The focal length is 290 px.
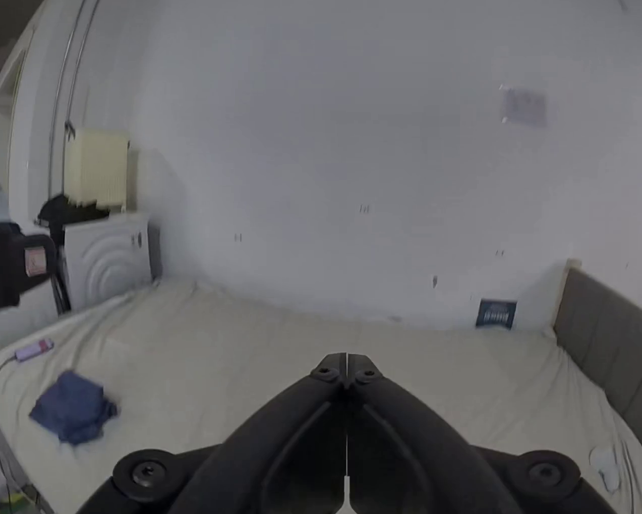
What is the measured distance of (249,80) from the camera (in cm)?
126.9

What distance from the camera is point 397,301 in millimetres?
1265

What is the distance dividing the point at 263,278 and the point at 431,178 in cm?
95.1

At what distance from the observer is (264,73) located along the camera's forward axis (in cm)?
123.6

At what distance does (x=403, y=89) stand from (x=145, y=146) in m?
1.621

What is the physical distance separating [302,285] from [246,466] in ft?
4.440

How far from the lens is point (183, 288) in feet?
4.478

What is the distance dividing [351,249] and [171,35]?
184.3cm

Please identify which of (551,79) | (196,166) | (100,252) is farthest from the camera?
(196,166)

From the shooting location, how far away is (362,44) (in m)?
1.058

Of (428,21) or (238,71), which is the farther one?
(238,71)

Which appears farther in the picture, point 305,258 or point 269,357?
point 305,258

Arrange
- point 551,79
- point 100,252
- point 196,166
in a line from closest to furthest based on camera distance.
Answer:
point 551,79 < point 100,252 < point 196,166

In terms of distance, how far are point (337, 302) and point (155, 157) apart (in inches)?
56.63

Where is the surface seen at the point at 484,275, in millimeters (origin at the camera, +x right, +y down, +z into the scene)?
(709, 92, 1113)

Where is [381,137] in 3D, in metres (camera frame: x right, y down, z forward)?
(0.255, -0.509, 1.136)

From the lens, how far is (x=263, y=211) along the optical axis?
1.389m

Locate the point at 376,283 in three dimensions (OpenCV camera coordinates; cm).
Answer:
(24.9, 12.0, 127.8)

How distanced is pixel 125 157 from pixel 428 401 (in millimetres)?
1992

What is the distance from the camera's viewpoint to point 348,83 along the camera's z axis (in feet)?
3.689

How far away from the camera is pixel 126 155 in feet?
4.871

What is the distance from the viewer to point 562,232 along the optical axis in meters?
0.951
